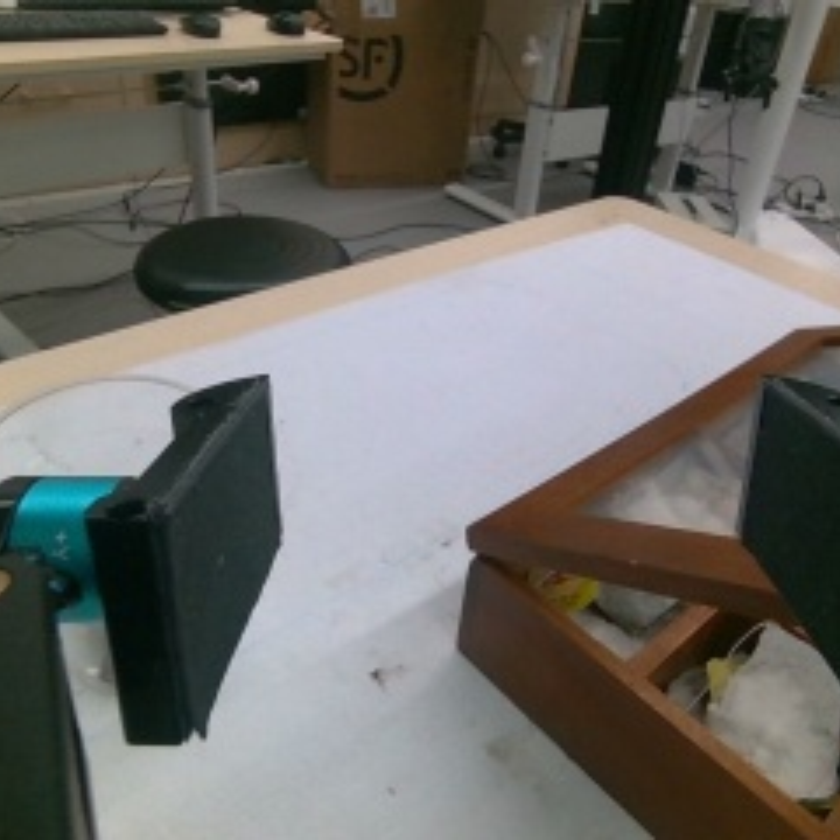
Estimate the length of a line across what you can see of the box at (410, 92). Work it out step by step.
Actual size ≈ 55.5 cm
Endpoints: (309, 92), (470, 92)
Size in the image = 470 − 309 = 161 px
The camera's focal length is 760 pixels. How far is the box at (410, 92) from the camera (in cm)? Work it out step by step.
Depth = focal length × actual size ÷ size in the image = 760 × 55.5 ÷ 161 = 262.0 cm
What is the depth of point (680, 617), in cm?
25.0
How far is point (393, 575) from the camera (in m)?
0.320
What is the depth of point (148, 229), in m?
2.198
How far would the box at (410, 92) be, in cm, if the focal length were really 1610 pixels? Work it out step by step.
Depth = focal length × actual size ÷ size in the image = 1610 × 55.5 ÷ 161 = 555.0 cm
